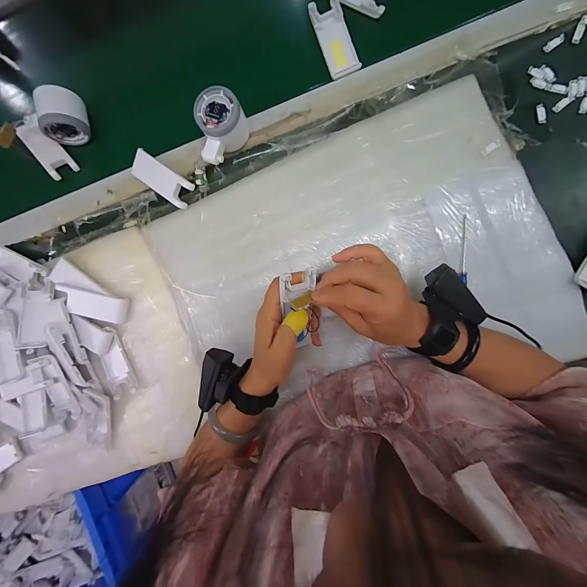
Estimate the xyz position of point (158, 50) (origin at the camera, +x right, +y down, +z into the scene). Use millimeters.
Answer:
(-352, -631, 693)

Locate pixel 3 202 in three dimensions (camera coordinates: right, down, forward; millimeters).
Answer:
(-788, -247, 723)

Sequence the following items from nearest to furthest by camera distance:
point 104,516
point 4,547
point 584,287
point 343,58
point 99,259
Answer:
point 584,287 < point 343,58 < point 99,259 < point 104,516 < point 4,547

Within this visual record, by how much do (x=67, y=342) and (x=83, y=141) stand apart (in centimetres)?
30.2

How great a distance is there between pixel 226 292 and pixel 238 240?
3.07 inches

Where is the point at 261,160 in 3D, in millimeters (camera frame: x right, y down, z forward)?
(-45, -189, 377)

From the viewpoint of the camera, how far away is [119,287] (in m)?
0.40

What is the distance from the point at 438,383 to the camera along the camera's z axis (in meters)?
0.28

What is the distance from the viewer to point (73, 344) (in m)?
0.39

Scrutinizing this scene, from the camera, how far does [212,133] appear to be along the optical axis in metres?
0.34

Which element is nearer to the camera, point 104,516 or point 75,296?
point 75,296

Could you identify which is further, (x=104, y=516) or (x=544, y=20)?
(x=104, y=516)

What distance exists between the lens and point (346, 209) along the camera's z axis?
1.202 ft

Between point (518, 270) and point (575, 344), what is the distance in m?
0.12

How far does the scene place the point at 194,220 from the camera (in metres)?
0.39

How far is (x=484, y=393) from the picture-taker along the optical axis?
254 mm

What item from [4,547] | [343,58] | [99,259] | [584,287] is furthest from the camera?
[4,547]

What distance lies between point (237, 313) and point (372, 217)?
233 millimetres

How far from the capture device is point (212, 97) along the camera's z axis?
1.095 feet

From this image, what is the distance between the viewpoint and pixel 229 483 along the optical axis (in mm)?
283

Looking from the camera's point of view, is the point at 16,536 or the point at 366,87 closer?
the point at 366,87

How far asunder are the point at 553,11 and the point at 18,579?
4.752 feet
